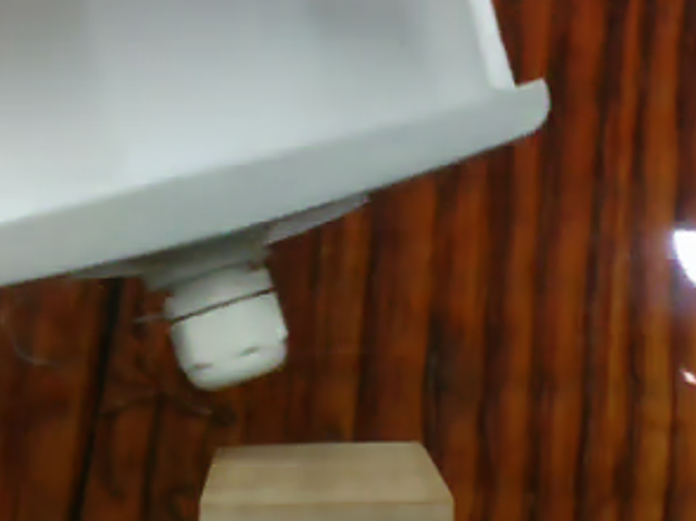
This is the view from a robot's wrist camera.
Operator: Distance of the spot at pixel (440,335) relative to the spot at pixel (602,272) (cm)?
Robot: About 6.9 centimeters
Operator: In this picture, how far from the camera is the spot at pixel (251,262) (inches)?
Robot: About 9.9 inches
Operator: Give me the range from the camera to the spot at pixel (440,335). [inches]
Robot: About 16.4 inches
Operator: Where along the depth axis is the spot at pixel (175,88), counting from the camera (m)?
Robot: About 0.313 meters
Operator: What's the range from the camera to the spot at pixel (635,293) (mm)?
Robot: About 418 millimeters
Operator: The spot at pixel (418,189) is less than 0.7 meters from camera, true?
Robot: Yes
